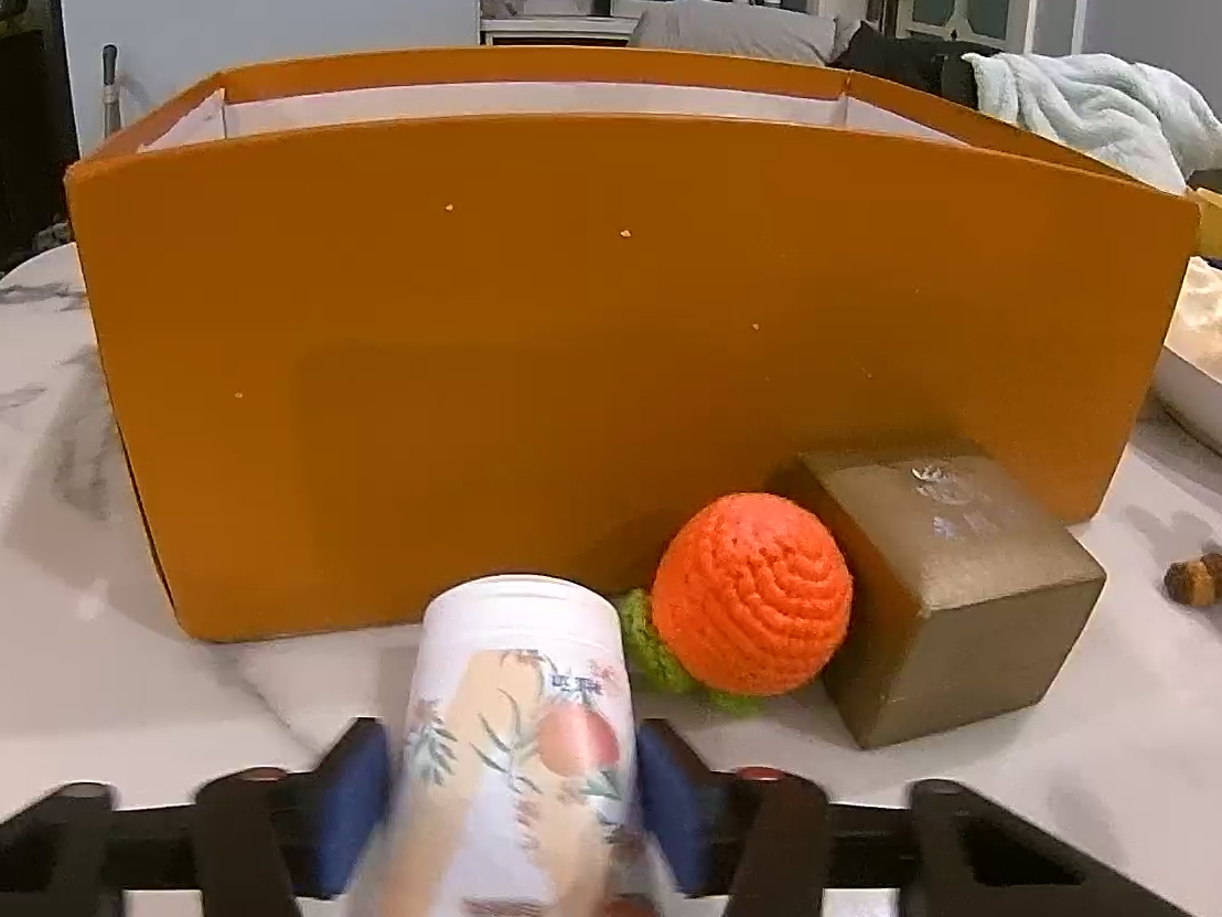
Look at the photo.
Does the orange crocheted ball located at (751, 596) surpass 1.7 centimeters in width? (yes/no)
yes
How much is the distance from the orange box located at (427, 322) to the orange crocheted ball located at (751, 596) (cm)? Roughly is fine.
It's about 8 centimeters.
